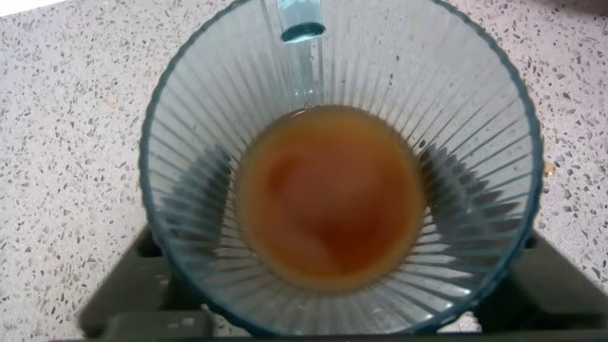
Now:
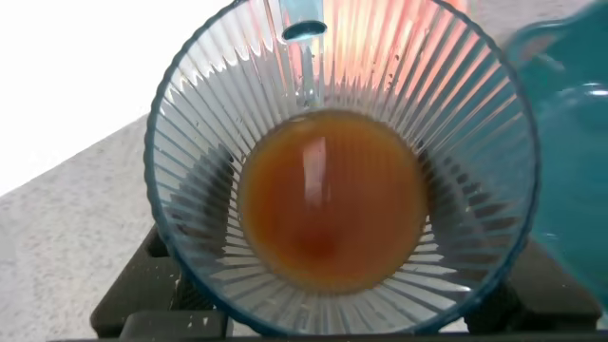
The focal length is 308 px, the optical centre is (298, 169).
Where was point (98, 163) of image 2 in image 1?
[113, 18]
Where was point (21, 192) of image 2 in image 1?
out of view
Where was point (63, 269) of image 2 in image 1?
[15, 166]
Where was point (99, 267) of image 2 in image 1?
[80, 177]
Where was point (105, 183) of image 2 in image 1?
[120, 49]
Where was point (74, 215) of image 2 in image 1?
[55, 85]
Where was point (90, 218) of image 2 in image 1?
[82, 95]
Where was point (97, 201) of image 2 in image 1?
[99, 73]
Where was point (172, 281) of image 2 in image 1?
on the gripper
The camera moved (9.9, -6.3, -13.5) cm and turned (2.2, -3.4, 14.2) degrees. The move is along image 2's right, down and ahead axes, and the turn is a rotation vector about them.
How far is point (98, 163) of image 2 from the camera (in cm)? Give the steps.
Match in image 1: (113, 18)
Lens distortion: small
With the camera's turn undone = (113, 18) rotated by (-2.2, 3.4, -14.2) degrees = (111, 82)
Disparity in y = 82 - 163 = -81 px
Pixels from centre = 82 - 169 = -87 px
Depth = (focal length × move down - pixels from centre × move ahead) / disparity = (308 × (-6.3) - (-87) × (-13.5)) / (-81) = (-1940.4 - 1174.5) / (-81) = -3114.9 / (-81) = 38.5 cm
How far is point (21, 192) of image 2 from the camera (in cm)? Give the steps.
Match in image 1: out of view, so can't triangulate
Depth ≈ 39.6 cm
